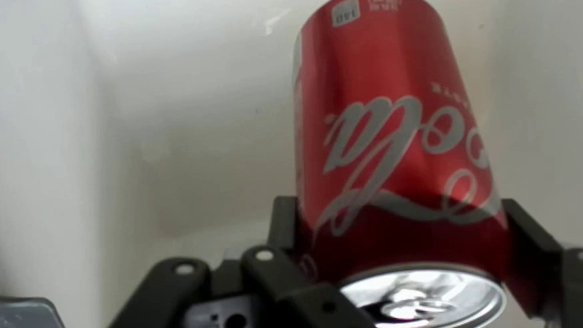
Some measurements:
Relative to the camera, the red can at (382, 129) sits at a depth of 14.3 cm.
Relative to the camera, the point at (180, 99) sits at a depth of 36.8 cm.
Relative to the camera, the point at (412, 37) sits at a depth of 16.5 cm.
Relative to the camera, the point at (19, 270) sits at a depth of 21.0 cm.
